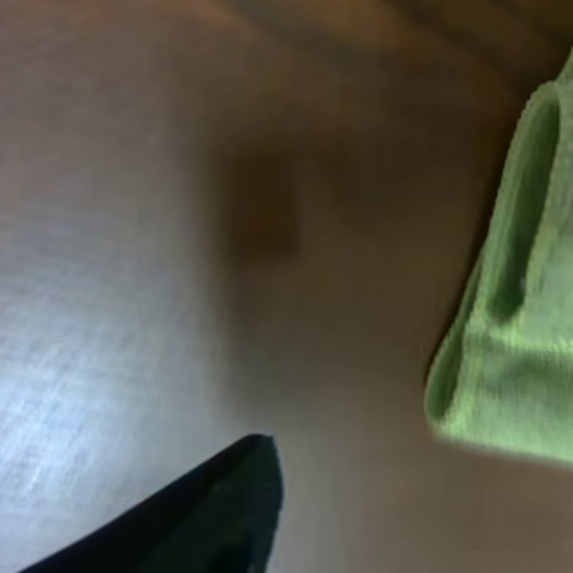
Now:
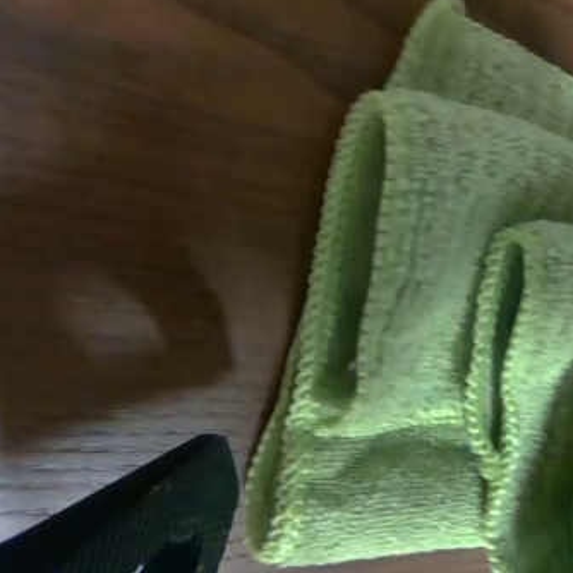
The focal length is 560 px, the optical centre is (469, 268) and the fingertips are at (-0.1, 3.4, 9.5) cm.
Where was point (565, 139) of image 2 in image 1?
out of view
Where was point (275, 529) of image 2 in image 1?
[454, 399]
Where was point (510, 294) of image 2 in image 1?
out of view
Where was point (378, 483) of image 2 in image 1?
[528, 387]
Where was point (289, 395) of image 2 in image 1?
[465, 312]
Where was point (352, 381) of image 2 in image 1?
[520, 296]
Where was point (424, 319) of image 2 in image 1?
out of view
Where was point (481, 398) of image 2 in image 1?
out of view
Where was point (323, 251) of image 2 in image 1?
[501, 201]
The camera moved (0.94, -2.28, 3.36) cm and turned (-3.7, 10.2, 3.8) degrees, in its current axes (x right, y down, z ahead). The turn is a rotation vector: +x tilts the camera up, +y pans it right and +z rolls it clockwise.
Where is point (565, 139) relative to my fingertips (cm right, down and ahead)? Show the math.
In image 1: out of view, so can't triangulate
Estimated depth ~ 12.7 cm
Right of the camera = (x - centre x) * depth / focal length = (565 - 469) * 12.7 / 560 = 2.2 cm
Down from the camera = (y - centre y) * depth / focal length = (139 - 268) * 12.7 / 560 = -2.9 cm
From the fingertips = (right, down, depth) - fingertips = (2.2, -2.9, 12.7) - (-0.1, 3.4, 9.5) = (2.3, -6.3, 3.2) cm
Between the fingers? no
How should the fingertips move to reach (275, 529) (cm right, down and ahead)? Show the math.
In image 1: (454, 399)
Lens distortion: small
Corrected for the turn = (454, 399) rotated by (3.7, -10.2, -3.8) degrees = (361, 368)
Disparity in y = 368 - 529 = -161 px
Pixels from centre = 368 - 268 = 100 px
Depth = (focal length * move down - pixels from centre * move ahead) / disparity = (560 * (-2.28) - 100 * 3.36) / (-161) = (-1276.8 - 336) / (-161) = -1612.8 / (-161) = 10.0 cm
Right of the camera = (x - centre x) * depth / focal length = (275 - 469) * 10.0 / 560 = -3.5 cm
Down from the camera = (y - centre y) * depth / focal length = (529 - 268) * 10.0 / 560 = 4.7 cm
From the fingertips = (right, down, depth) - fingertips = (-3.5, 4.7, 10.0) - (-0.1, 3.4, 9.5) = (-3.4, 1.3, 0.5) cm
Between the fingers? maybe
